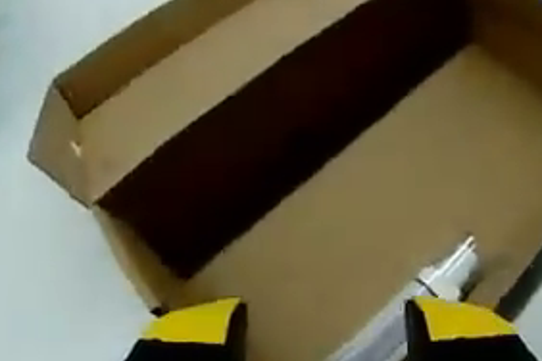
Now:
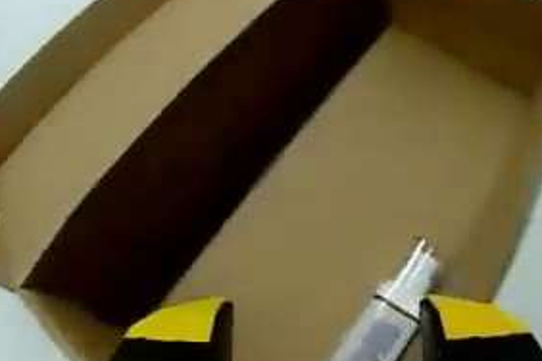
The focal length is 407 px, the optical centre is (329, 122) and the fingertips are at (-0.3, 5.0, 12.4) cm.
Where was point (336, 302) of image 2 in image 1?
[378, 279]
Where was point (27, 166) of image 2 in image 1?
[115, 114]
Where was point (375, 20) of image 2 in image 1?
[457, 36]
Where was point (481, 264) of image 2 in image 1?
[517, 266]
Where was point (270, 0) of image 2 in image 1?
[360, 2]
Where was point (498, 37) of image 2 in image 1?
out of view
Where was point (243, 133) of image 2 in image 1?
[322, 115]
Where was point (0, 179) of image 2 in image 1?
[86, 123]
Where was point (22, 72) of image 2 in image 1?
[124, 32]
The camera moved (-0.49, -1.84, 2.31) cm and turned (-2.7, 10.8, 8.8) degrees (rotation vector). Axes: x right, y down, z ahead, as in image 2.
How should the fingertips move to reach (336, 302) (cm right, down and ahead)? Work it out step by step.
Same point in image 1: (378, 279)
Lens distortion: large, but it mostly cancels out here
Corrected for the turn = (378, 279) rotated by (2.7, -10.8, -8.8) degrees = (323, 253)
Shift in y = 253 − 302 = -49 px
Pixels from centre = 253 − 122 = 131 px
Depth = (focal length × move down − pixels from centre × move ahead) / shift = (407 × (-1.84) − 131 × 2.31) / (-49) = (-748.88 − 302.61) / (-49) = -1051.49 / (-49) = 21.5 cm
Right of the camera ≈ 0.4 cm
Down from the camera ≈ 10.1 cm
Offset = (right, down, depth) − fingertips = (0.4, 10.1, 21.5) − (-0.3, 5.0, 12.4) = (0.7, 5.1, 9.1) cm
Would the fingertips close on that exact spot? no
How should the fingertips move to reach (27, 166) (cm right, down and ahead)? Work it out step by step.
Same point in image 1: (115, 114)
Lens distortion: too large to triangulate
Estimated depth ≈ 19.5 cm
Right of the camera ≈ -18.2 cm
Down from the camera ≈ 2.6 cm
Offset = (right, down, depth) − fingertips = (-18.2, 2.6, 19.5) − (-0.3, 5.0, 12.4) = (-17.9, -2.4, 7.1) cm
Would the fingertips close on that exact spot? no
